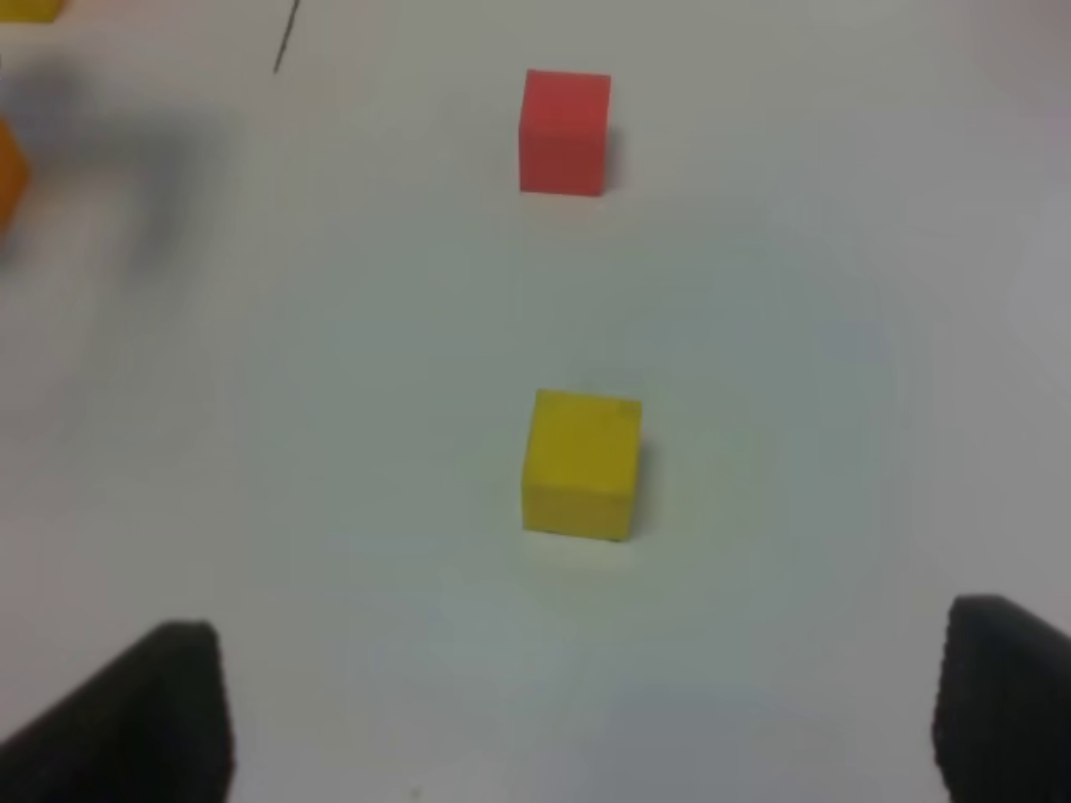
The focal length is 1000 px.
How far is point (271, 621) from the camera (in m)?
0.367
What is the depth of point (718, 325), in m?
0.444
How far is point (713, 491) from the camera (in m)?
0.396
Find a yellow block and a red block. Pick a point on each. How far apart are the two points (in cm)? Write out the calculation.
Yellow block: pixel (579, 465), depth ≈ 36.1 cm
Red block: pixel (566, 129), depth ≈ 46.5 cm
Offset in the image plane ≈ 14.9 cm
Depth offset = 46.5 - 36.1 = 10.4 cm
Total distance = √(offset in the image plane² + depth offset²) = √(14.9² + 10.4²) = 18.2 cm
